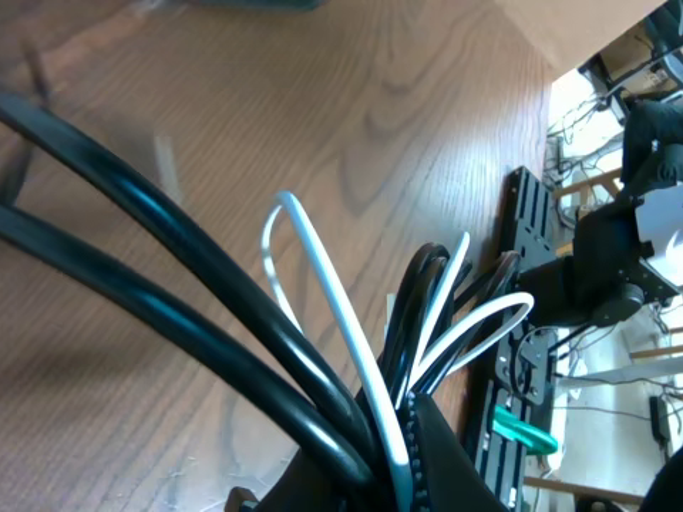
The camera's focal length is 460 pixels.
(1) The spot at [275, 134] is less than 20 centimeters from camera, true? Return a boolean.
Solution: false
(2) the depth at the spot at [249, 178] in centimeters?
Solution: 36.5 centimeters
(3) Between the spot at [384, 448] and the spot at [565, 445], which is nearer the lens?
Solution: the spot at [384, 448]
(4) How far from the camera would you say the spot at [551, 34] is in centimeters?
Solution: 78.2 centimeters
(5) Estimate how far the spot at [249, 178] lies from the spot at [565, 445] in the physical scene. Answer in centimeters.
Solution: 201.4 centimeters
